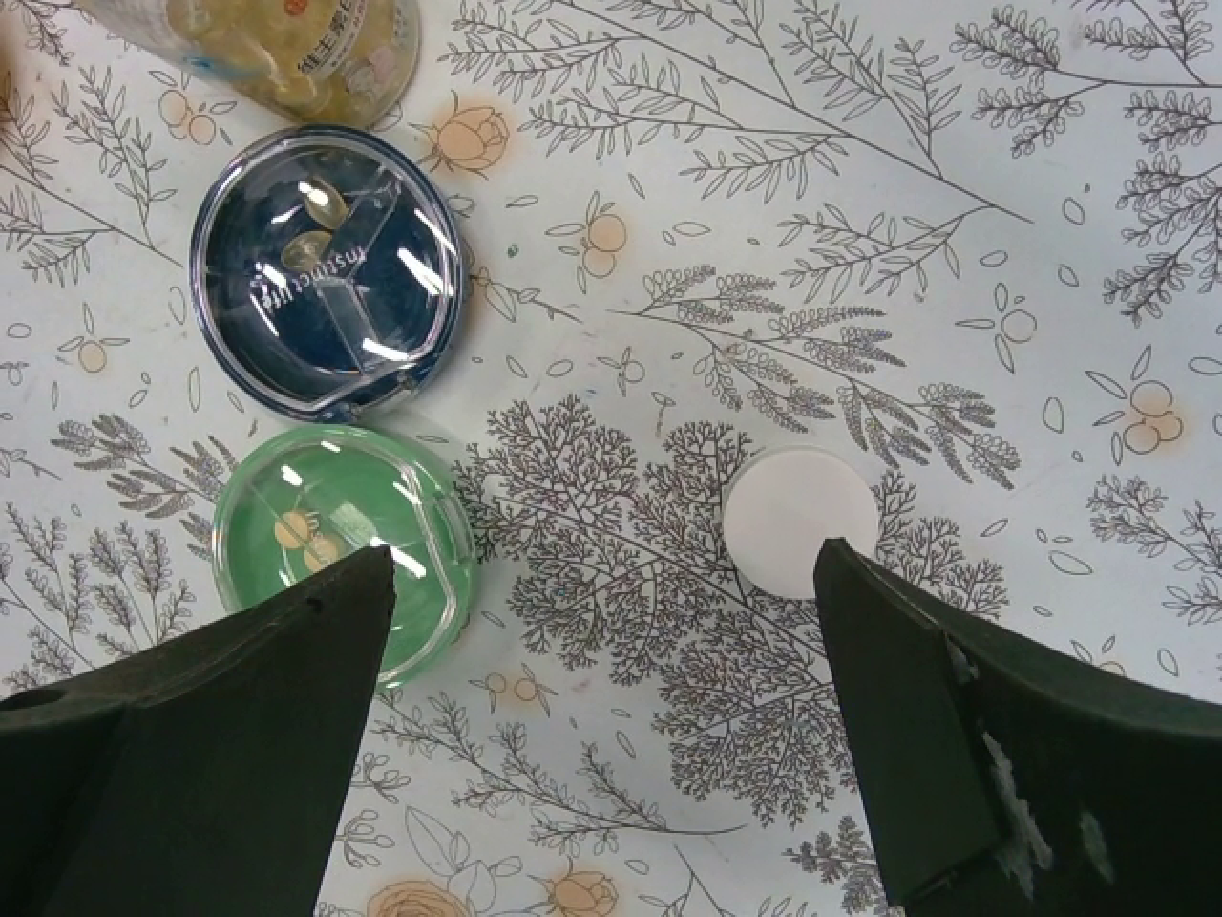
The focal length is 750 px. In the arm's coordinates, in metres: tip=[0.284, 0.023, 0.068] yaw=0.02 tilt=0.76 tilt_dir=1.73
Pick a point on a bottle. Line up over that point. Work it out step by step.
Bottle: at (333, 62)
Spot straight below the gripper: (636, 512)
Error right in the image ≈ -0.065 m
Error up in the image ≈ 0.108 m
Image right, in the arm's axes = (cos(yaw), sin(yaw)) = (cos(0.02), sin(0.02)) = (1.000, 0.020)
Image up, in the arm's axes = (-sin(yaw), cos(yaw)) = (-0.020, 1.000)
Move = error right × image right + error up × image up = -0.065 × (1.000, 0.020) + 0.108 × (-0.020, 1.000) = (-0.067, 0.107) m
New position = tip + move = (0.284, 0.023) + (-0.067, 0.107) = (0.217, 0.130) m
Distance to move = √((-0.067)² + 0.107²) = 0.126 m
Lined up to begin with (within 0.02 m)? 0.126 ≥ 0.02, so no
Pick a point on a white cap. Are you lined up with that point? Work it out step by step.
White cap: at (795, 497)
Spot straight below the gripper: (636, 512)
Error right in the image ≈ 0.041 m
Error up in the image ≈ 0.007 m
Image right, in the arm's axes = (cos(yaw), sin(yaw)) = (cos(0.02), sin(0.02)) = (1.000, 0.020)
Image up, in the arm's axes = (-sin(yaw), cos(yaw)) = (-0.020, 1.000)
Move = error right × image right + error up × image up = 0.041 × (1.000, 0.020) + 0.007 × (-0.020, 1.000) = (0.041, 0.008) m
New position = tip + move = (0.284, 0.023) + (0.041, 0.008) = (0.325, 0.031) m
Distance to move = √(0.041² + 0.008²) = 0.042 m
Lined up (within 0.02 m)? 0.042 ≥ 0.02, so no
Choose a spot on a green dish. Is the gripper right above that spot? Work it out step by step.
Green dish: at (316, 495)
Spot straight below the gripper: (636, 512)
Error right in the image ≈ -0.089 m
Error up in the image ≈ 0.005 m
Image right, in the arm's axes = (cos(yaw), sin(yaw)) = (cos(0.02), sin(0.02)) = (1.000, 0.020)
Image up, in the arm's axes = (-sin(yaw), cos(yaw)) = (-0.020, 1.000)
Move = error right × image right + error up × image up = -0.089 × (1.000, 0.020) + 0.005 × (-0.020, 1.000) = (-0.089, 0.003) m
New position = tip + move = (0.284, 0.023) + (-0.089, 0.003) = (0.195, 0.026) m
Distance to move = √((-0.089)² + 0.003²) = 0.089 m
Lined up (within 0.02 m)? 0.089 ≥ 0.02, so no
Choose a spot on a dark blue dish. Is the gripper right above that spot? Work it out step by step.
Dark blue dish: at (329, 333)
Spot straight below the gripper: (636, 512)
Error right in the image ≈ -0.080 m
Error up in the image ≈ 0.049 m
Image right, in the arm's axes = (cos(yaw), sin(yaw)) = (cos(0.02), sin(0.02)) = (1.000, 0.020)
Image up, in the arm's axes = (-sin(yaw), cos(yaw)) = (-0.020, 1.000)
Move = error right × image right + error up × image up = -0.080 × (1.000, 0.020) + 0.049 × (-0.020, 1.000) = (-0.081, 0.047) m
New position = tip + move = (0.284, 0.023) + (-0.081, 0.047) = (0.203, 0.070) m
Distance to move = √((-0.081)² + 0.047²) = 0.094 m
Lined up (within 0.02 m)? 0.094 ≥ 0.02, so no
